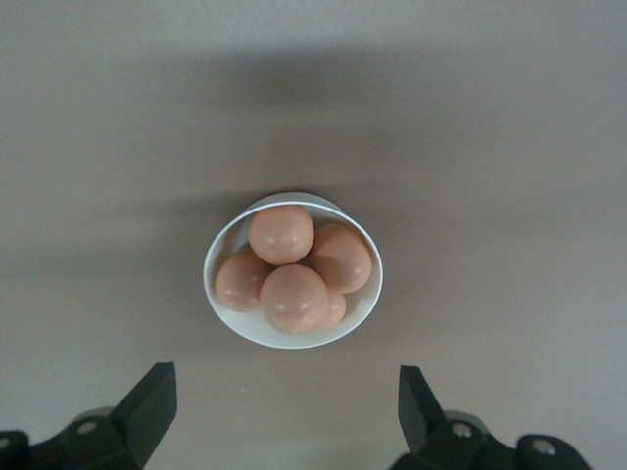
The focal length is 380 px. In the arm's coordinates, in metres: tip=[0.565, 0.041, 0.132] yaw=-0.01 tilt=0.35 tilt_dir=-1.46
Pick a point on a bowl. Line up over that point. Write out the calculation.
Bowl: pixel (251, 325)
Where the gripper would land: (290, 285)
Gap right in the image ≈ -0.031 m
Gap up in the image ≈ -0.054 m
Image right, in the arm's axes = (cos(yaw), sin(yaw)) = (cos(-0.01), sin(-0.01)) = (1.000, -0.010)
Image up, in the arm's axes = (-sin(yaw), cos(yaw)) = (0.010, 1.000)
Move = gap right × image right + gap up × image up = -0.031 × (1.000, -0.010) + (-0.054) × (0.010, 1.000) = (-0.032, -0.054) m
Target = tip + move = (0.565, 0.041) + (-0.032, -0.054) = (0.533, -0.013) m
Length of the move = √((-0.032)² + (-0.054)²) = 0.063 m
Already lined up (within 0.02 m)? 0.063 ≥ 0.02, so no
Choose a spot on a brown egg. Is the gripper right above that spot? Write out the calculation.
Brown egg: pixel (281, 229)
Where the gripper would land: (290, 285)
Gap right in the image ≈ -0.004 m
Gap up in the image ≈ 0.029 m
Image right, in the arm's axes = (cos(yaw), sin(yaw)) = (cos(-0.01), sin(-0.01)) = (1.000, -0.010)
Image up, in the arm's axes = (-sin(yaw), cos(yaw)) = (0.010, 1.000)
Move = gap right × image right + gap up × image up = -0.004 × (1.000, -0.010) + 0.029 × (0.010, 1.000) = (-0.004, 0.029) m
Target = tip + move = (0.565, 0.041) + (-0.004, 0.029) = (0.561, 0.070) m
Length of the move = √((-0.004)² + 0.029²) = 0.029 m
Lined up (within 0.02 m)? 0.029 ≥ 0.02, so no
